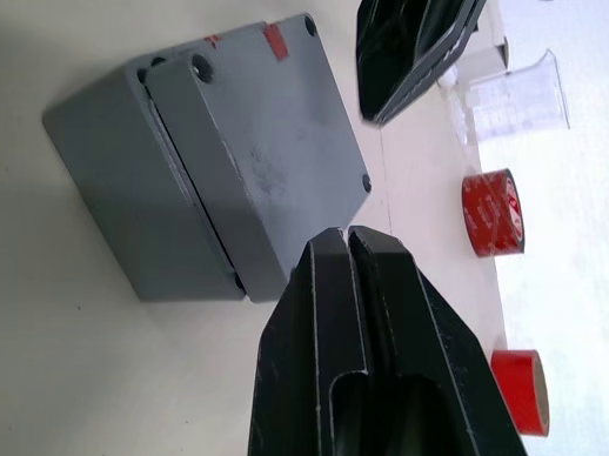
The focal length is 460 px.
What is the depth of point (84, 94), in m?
0.119
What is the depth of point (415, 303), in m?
0.068
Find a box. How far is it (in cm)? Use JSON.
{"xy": [168, 175], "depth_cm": 11.9}
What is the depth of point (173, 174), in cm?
11.9
